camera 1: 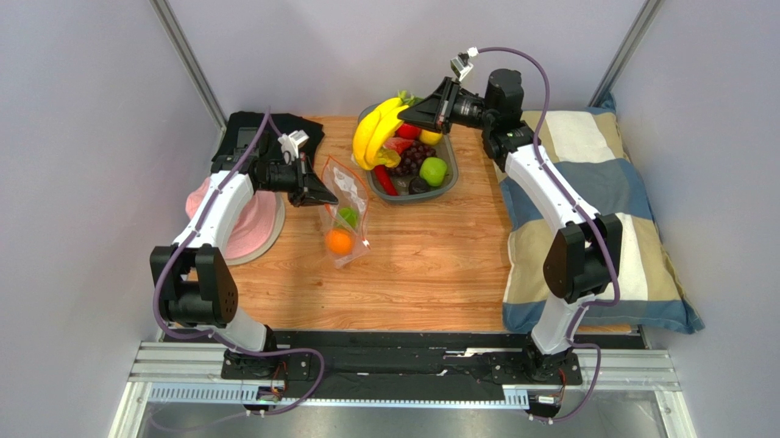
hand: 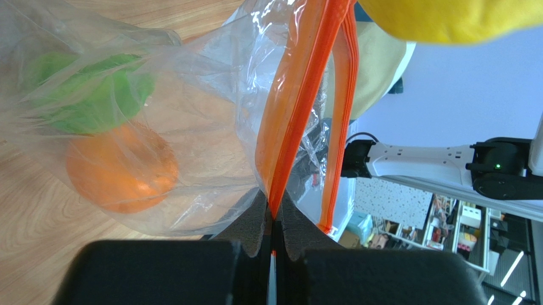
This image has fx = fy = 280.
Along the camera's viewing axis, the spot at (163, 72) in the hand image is 29.8 centimeters out.
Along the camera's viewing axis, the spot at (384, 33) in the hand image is 51.1 centimeters out.
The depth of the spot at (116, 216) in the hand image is 29.1 centimeters.
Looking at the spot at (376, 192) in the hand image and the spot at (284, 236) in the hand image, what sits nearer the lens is the spot at (284, 236) in the hand image.
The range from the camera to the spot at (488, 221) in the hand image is 400.7 centimeters.
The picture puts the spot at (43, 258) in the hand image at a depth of 24.7 centimeters.
